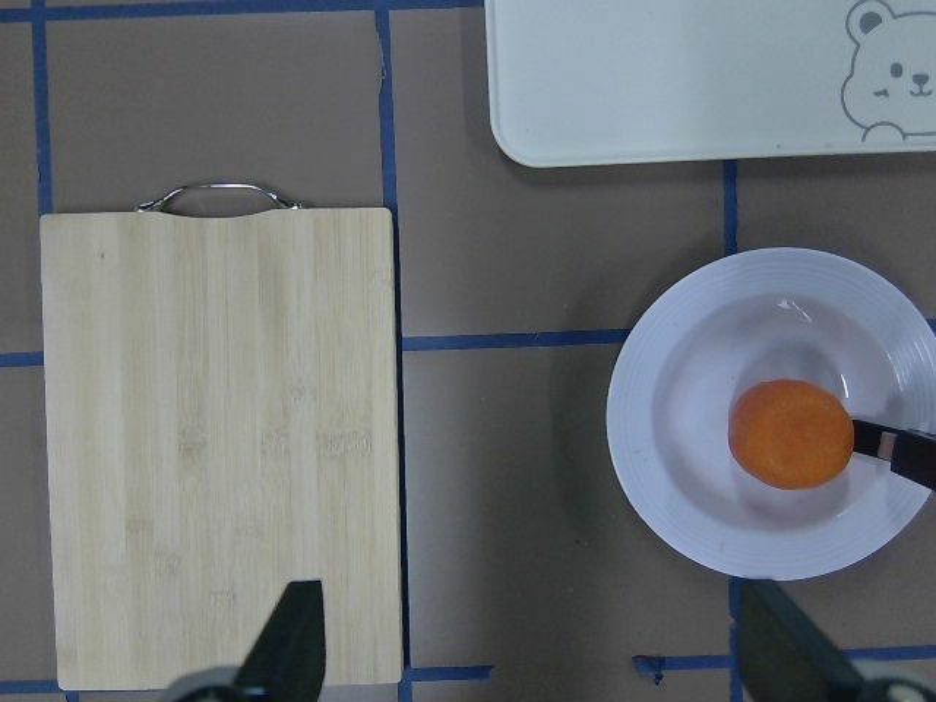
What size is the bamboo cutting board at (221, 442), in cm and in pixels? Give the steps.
Physical size ≈ 31.3 cm
Edges: (217, 220), (226, 664)
Apparent size = √((226 - 217)² + (664 - 220)²) = 444 px
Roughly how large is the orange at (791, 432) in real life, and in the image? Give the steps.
Physical size ≈ 6.7 cm
Edges: (791, 380), (791, 487)
Apparent size = 487 - 380 = 107 px
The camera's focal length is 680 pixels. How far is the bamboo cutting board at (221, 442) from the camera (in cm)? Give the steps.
Depth = focal length · physical size / apparent size = 680 · 31.3 / 444 = 47.9 cm
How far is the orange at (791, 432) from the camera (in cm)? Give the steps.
Depth = focal length · physical size / apparent size = 680 · 6.7 / 107 = 42.6 cm
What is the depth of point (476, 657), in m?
0.49
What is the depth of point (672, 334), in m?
0.46
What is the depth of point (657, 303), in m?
0.45
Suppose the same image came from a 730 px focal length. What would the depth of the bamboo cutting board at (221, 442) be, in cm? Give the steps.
Depth = focal length · physical size / apparent size = 730 · 31.3 / 444 = 51.5 cm
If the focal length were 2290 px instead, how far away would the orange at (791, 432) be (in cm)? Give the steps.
Depth = focal length · physical size / apparent size = 2290 · 6.7 / 107 = 143.4 cm
